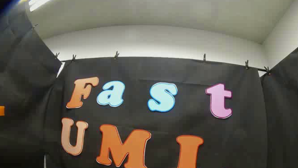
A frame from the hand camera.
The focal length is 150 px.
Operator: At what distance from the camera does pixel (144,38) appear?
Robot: 231 centimeters
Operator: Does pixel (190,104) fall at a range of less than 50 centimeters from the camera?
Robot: No
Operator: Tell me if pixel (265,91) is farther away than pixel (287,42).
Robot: No
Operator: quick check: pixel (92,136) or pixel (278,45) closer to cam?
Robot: Pixel (92,136)
